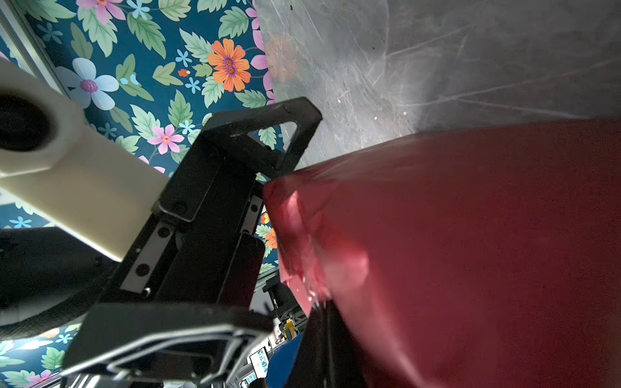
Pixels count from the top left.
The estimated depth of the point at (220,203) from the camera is 0.145 m.
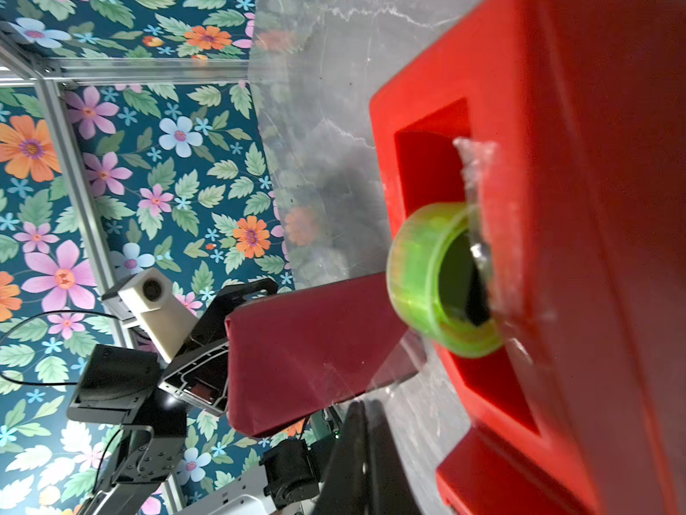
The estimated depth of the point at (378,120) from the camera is 0.092 m.
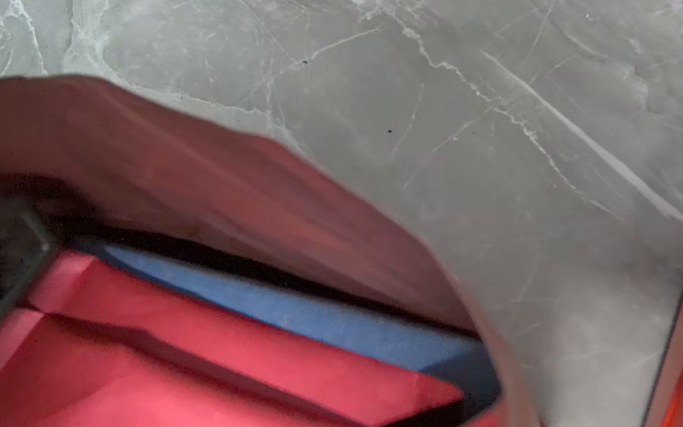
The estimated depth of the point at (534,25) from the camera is 0.243 m.
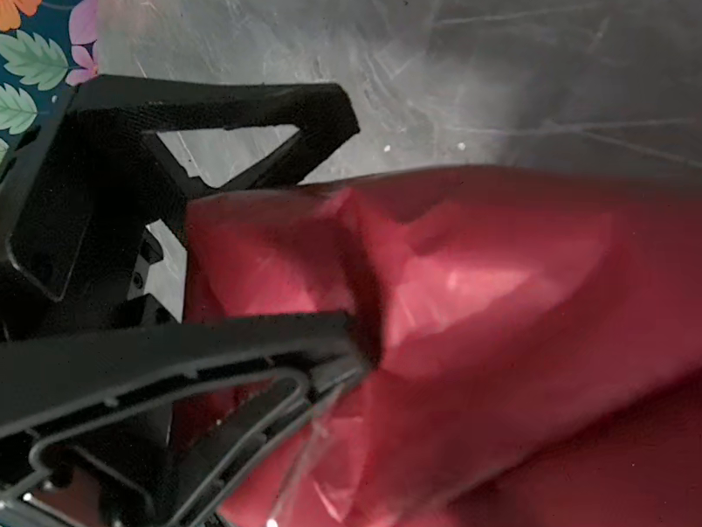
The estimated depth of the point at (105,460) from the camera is 0.117 m.
